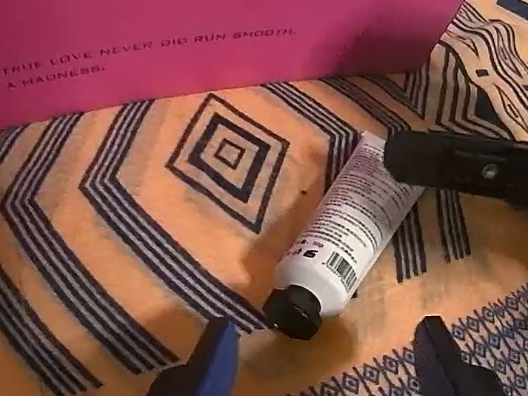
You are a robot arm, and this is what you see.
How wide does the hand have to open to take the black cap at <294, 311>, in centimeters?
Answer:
1.7cm
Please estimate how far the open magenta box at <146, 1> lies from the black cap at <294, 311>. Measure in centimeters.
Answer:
11.5cm
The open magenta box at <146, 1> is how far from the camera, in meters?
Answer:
0.138m
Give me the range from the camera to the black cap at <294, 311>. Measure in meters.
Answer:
0.128m
